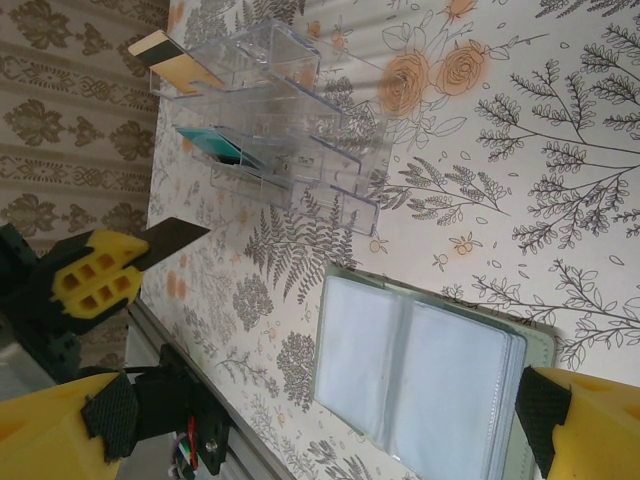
Operator: I'm aiming for the thin dark plastic credit card at (175, 238): left or right from here?
Robot: Left
Operator: Give me the range from the camera to the thin dark plastic credit card at (175, 238).
Robot: 11.3 inches
